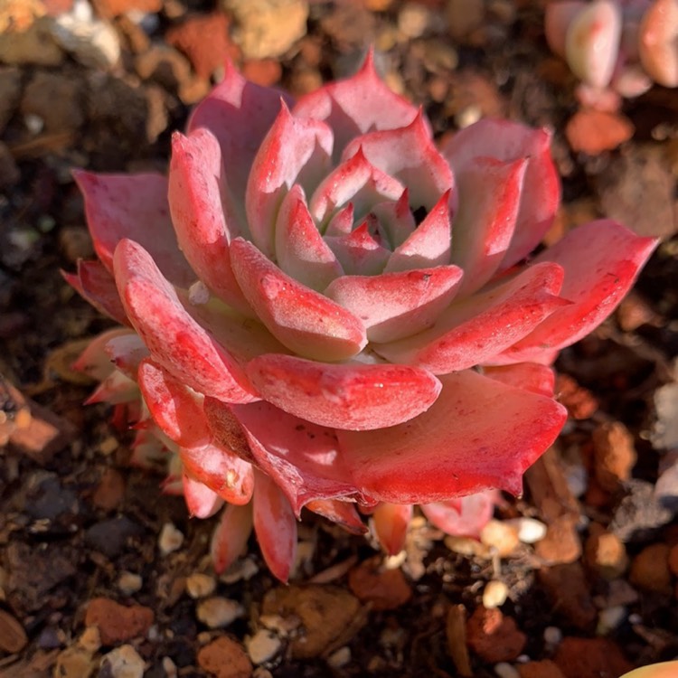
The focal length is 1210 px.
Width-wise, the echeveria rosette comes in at 8 cm.
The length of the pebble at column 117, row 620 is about 1 cm.
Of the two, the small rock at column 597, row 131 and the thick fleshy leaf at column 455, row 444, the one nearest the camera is the thick fleshy leaf.
